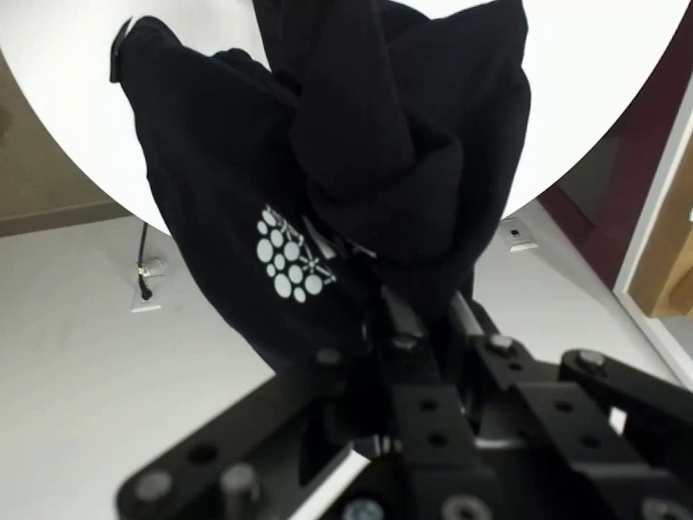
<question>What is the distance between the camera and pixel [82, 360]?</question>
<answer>Approximately 1148 mm.</answer>
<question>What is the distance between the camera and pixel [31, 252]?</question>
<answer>Approximately 1430 mm.</answer>
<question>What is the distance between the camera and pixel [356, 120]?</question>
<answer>Approximately 146 mm.</answer>
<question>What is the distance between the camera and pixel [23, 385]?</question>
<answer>Approximately 1112 mm.</answer>
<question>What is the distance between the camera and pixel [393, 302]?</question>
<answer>Approximately 159 mm.</answer>
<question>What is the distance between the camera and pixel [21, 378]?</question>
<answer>Approximately 1125 mm.</answer>
